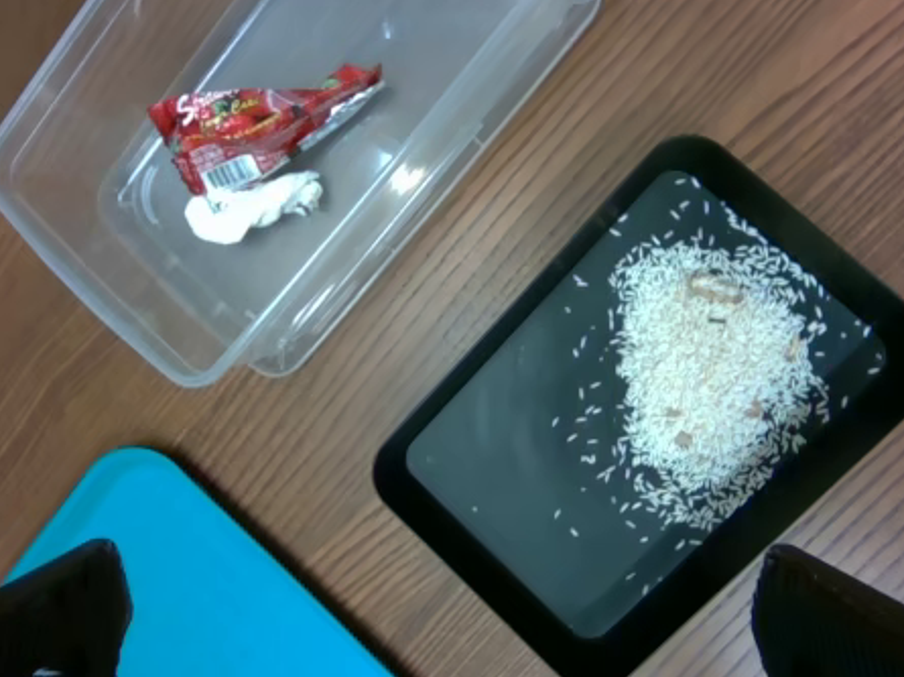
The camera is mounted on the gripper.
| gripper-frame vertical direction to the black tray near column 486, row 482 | Down. |
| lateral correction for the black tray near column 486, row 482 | Right. |
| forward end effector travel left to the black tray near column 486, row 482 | 0.27 m. |
